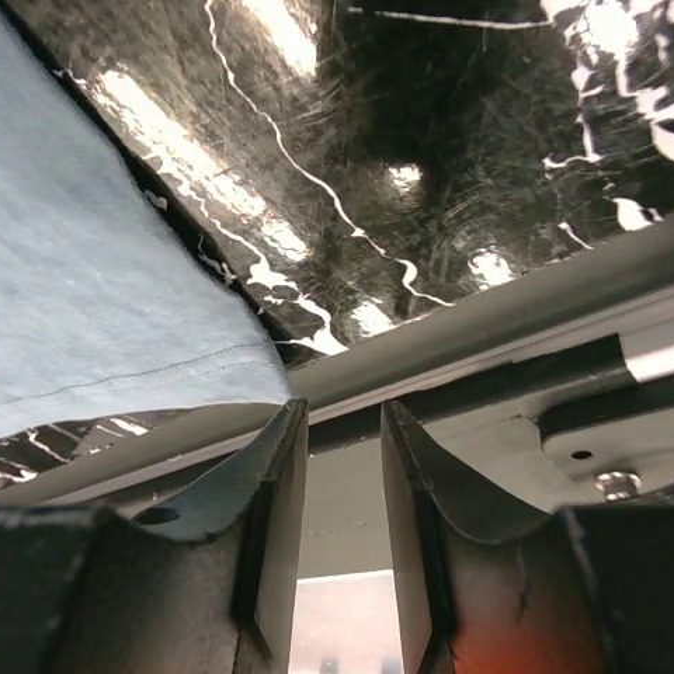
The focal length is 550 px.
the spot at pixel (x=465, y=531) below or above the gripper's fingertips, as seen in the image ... Below.
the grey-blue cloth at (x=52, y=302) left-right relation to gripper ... Left.
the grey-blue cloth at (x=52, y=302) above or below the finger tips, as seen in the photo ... Above.
